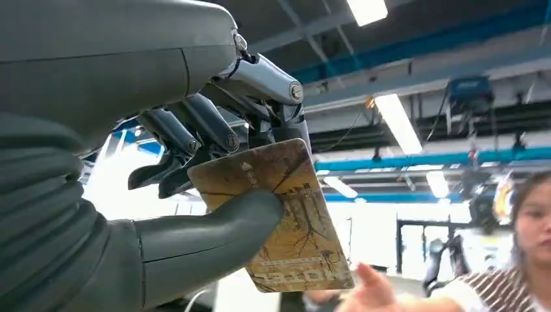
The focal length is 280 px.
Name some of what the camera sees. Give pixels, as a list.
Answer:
- card (286, 214)

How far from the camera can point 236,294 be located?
2.028 ft
